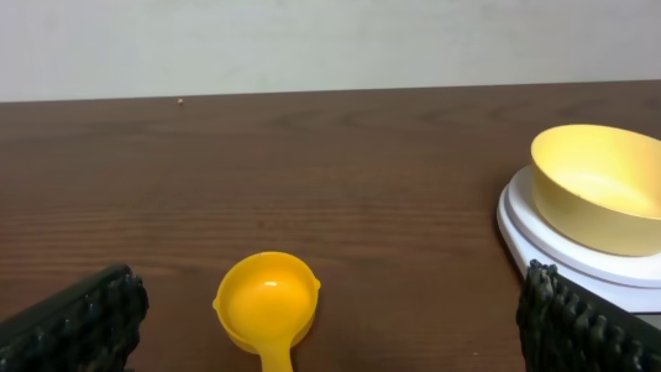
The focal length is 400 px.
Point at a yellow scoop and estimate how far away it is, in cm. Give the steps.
Pixel: (267, 293)
Edge pixels: (220, 288), (309, 327)
Size in pixels = √((309 - 220)² + (327 - 288)²) = 97 px
Actual size ≈ 6.4 cm
Depth = focal length · actual size / size in pixels = 400 · 6.4 / 97 = 26.4 cm
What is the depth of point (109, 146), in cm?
47.4
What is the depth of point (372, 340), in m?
0.263
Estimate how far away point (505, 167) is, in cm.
43.4
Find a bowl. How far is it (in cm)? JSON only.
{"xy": [624, 192], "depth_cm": 32.3}
